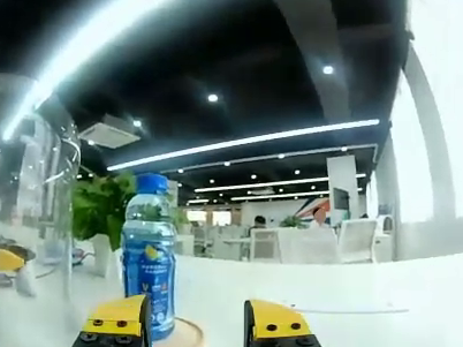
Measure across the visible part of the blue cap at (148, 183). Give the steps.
Actual size: about 3.8 cm
Edges: (137, 183), (167, 183)
Size in pixels = 167 - 137 = 30 px
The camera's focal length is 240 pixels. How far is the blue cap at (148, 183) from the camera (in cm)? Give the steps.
Distance = focal length * actual size / size in pixels = 240 * 3.8 / 30 = 30.4 cm
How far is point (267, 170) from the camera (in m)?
5.263
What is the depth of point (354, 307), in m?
0.352
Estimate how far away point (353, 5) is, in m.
1.602
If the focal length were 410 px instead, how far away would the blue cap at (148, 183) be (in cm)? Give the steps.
Distance = focal length * actual size / size in pixels = 410 * 3.8 / 30 = 51.9 cm
